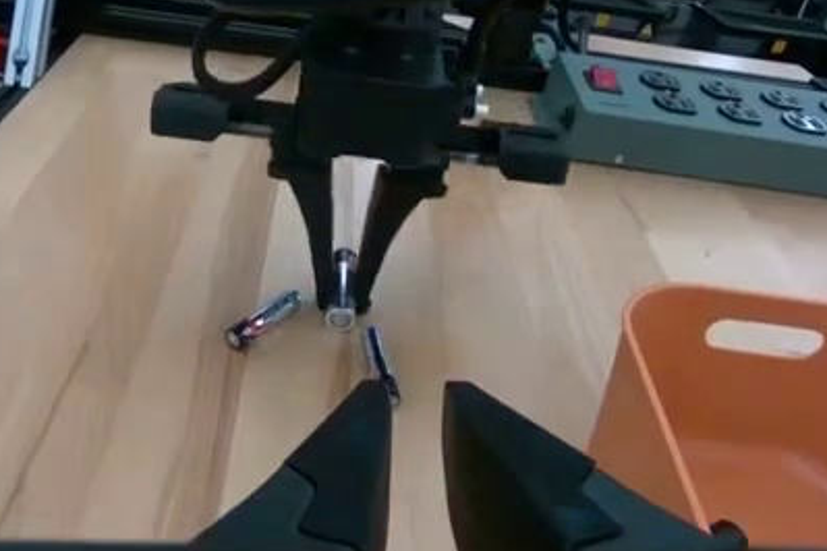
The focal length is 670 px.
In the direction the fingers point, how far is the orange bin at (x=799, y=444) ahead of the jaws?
Approx. 14.0 cm.

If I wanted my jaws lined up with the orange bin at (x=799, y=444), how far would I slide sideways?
17.4 cm right.

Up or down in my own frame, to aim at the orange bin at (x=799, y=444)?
Down.

